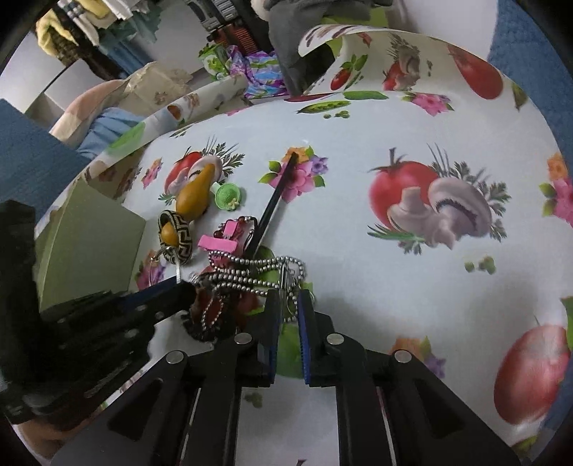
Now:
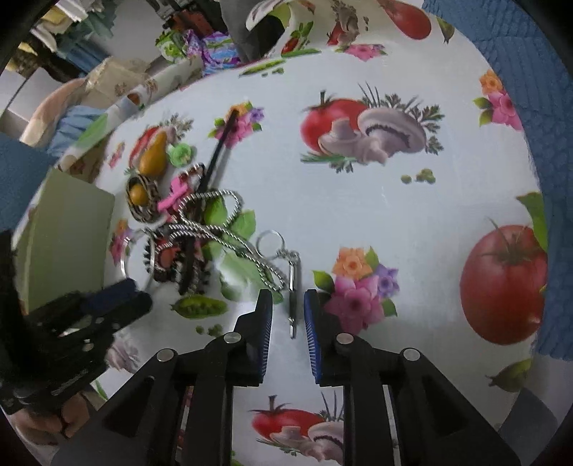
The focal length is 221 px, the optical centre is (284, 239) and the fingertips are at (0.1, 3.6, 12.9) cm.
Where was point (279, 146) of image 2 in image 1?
[343, 209]
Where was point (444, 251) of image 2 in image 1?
[490, 345]
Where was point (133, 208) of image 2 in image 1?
[163, 245]
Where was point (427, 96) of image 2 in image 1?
[494, 170]
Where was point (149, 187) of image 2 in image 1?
[180, 230]
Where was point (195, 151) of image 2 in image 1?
[244, 194]
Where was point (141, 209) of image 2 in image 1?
[171, 250]
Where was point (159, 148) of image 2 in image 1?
[202, 184]
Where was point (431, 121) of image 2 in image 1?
[498, 201]
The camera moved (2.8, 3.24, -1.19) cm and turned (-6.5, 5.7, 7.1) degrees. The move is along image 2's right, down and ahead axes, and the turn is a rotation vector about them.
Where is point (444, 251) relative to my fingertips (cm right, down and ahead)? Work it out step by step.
Match in image 1: (490, 345)
Lens distortion: too large to triangulate
Depth ≈ 11.0 cm
Right of the camera ≈ 9.9 cm
Down from the camera ≈ 0.8 cm
From the fingertips = (right, down, depth) - fingertips = (9.9, 0.8, 11.0) - (0.1, 3.6, 12.9) = (9.8, -2.8, -1.9) cm
Between the fingers? no
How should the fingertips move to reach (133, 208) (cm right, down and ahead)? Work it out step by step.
Match in image 1: (163, 245)
Lens distortion: too large to triangulate
Depth ≈ 18.1 cm
Right of the camera ≈ -15.1 cm
Down from the camera ≈ -3.1 cm
From the fingertips = (right, down, depth) - fingertips = (-15.1, -3.1, 18.1) - (0.1, 3.6, 12.9) = (-15.2, -6.7, 5.2) cm
Between the fingers? no
